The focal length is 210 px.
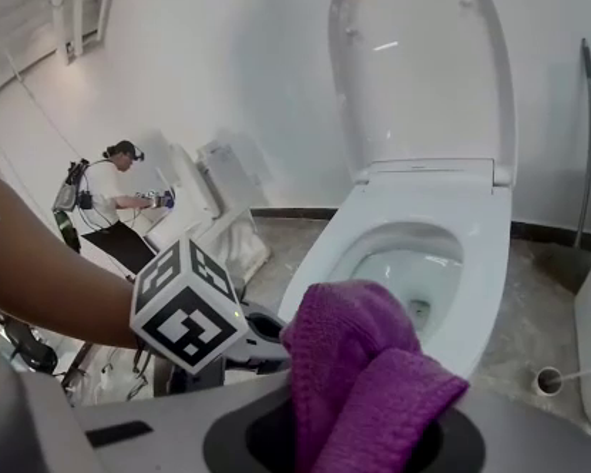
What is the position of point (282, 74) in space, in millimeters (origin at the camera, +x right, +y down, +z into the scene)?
(-95, -779, 949)

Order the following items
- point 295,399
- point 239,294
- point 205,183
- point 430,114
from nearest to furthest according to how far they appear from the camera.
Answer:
point 295,399
point 239,294
point 430,114
point 205,183

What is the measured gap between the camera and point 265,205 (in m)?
1.882

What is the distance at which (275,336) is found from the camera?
0.837 ft

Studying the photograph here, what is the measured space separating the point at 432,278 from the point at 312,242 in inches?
35.64

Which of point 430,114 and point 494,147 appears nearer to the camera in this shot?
point 494,147

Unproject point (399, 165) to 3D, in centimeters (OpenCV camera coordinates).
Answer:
(25.7, -18.8, 49.9)

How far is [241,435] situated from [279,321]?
228 millimetres

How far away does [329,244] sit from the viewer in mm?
456

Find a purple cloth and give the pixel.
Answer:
(358,388)

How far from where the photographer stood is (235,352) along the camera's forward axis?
180 millimetres

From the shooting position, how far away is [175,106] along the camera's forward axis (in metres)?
1.711

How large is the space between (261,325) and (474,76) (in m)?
0.599

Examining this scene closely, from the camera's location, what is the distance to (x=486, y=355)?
441mm

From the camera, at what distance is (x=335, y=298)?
0.091 m

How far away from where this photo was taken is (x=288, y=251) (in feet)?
4.599

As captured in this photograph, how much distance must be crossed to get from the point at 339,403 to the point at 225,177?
120.1 centimetres

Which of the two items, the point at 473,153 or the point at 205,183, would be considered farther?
the point at 205,183
